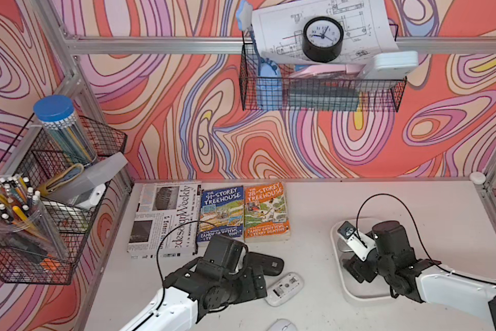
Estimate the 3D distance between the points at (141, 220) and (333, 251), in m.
0.553
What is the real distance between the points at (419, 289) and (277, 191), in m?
0.582
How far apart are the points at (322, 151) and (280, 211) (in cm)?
24.3
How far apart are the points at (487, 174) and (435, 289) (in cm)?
76.7
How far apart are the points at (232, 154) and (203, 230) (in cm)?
26.7
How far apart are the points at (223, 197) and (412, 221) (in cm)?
59.7
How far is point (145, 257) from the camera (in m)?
1.038
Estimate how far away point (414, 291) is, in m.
0.685
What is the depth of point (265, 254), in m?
1.036
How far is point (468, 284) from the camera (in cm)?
58.0
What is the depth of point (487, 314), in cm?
53.7
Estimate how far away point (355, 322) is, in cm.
93.1
